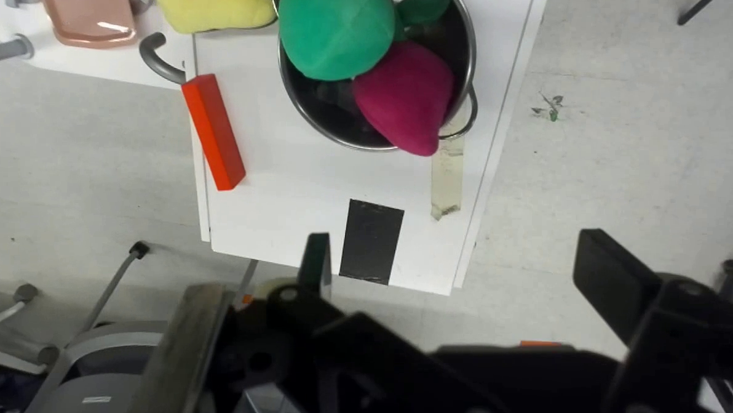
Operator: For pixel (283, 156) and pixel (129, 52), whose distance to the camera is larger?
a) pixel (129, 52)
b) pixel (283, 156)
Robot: a)
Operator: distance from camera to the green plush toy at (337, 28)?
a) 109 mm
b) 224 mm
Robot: b)
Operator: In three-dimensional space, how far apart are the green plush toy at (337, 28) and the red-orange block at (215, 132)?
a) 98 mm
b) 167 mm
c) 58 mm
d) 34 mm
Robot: b)
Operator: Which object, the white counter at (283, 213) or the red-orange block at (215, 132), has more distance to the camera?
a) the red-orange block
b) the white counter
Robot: b)
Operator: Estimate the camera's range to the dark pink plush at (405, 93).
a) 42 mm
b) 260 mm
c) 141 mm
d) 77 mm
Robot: b)
